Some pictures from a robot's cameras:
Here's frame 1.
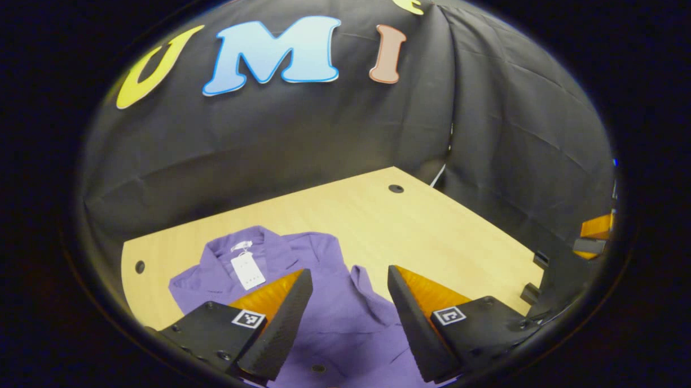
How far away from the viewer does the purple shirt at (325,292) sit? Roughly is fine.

Roughly 28 centimetres from the viewpoint.

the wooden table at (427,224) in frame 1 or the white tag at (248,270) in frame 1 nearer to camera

the white tag

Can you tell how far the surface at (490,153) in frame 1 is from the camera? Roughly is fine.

Its depth is about 53 centimetres.

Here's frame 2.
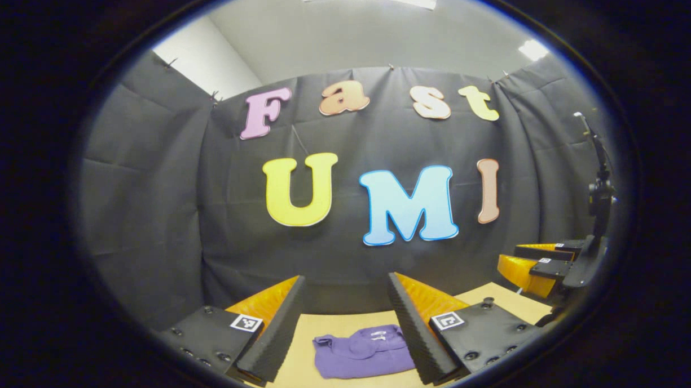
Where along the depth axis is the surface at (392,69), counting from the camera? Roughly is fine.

The surface at (392,69) sits about 85 centimetres away.

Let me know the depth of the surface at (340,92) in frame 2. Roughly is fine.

I'd estimate 87 centimetres.

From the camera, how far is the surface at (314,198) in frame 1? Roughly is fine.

It's 56 centimetres away.

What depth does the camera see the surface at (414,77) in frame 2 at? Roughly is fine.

Depth: 82 centimetres.

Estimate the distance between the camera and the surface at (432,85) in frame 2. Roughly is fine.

I'd estimate 80 centimetres.

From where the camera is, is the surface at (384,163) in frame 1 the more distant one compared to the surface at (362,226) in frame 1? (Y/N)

Y

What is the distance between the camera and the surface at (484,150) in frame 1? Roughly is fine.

I'd say 55 centimetres.

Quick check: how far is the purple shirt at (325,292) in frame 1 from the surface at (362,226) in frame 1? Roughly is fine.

That's roughly 22 centimetres.

